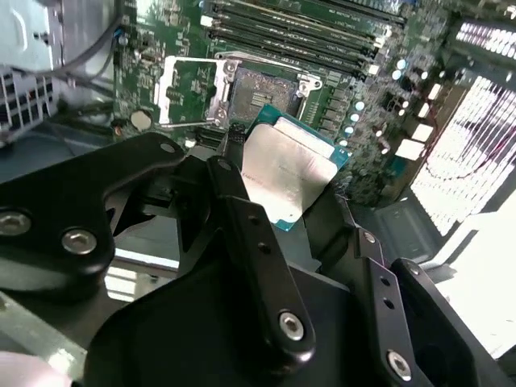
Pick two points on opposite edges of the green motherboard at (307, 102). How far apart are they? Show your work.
Actual size ≈ 29.4 cm
Opposite edges: (115, 102), (415, 102)
Apparent size = 415 - 115 = 300 px
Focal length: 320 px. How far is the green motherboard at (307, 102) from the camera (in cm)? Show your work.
Distance = focal length × actual size / apparent size = 320 × 29.4 / 300 = 31.4 cm
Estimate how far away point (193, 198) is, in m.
0.107
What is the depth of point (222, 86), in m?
0.299
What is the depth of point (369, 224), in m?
0.325
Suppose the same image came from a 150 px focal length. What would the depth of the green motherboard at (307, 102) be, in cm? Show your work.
Distance = focal length × actual size / apparent size = 150 × 29.4 / 300 = 14.7 cm
